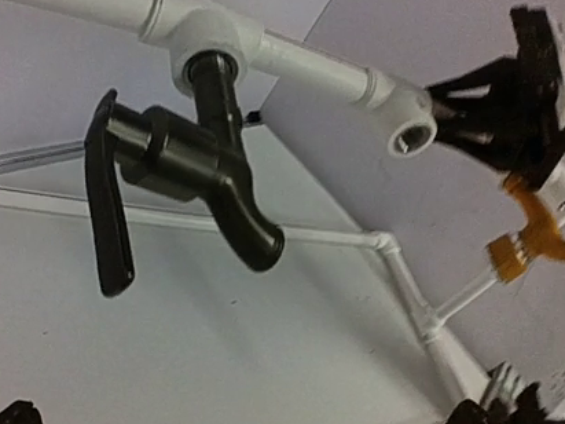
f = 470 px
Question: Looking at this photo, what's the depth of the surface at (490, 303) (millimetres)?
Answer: 824 millimetres.

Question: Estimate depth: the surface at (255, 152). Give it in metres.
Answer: 0.914 metres.

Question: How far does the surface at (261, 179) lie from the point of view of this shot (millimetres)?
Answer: 861 millimetres.

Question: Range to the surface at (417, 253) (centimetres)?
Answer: 89.7 centimetres.

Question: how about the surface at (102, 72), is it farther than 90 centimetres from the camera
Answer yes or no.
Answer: No.

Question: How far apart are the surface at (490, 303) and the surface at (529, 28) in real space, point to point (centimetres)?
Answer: 67.4 centimetres.

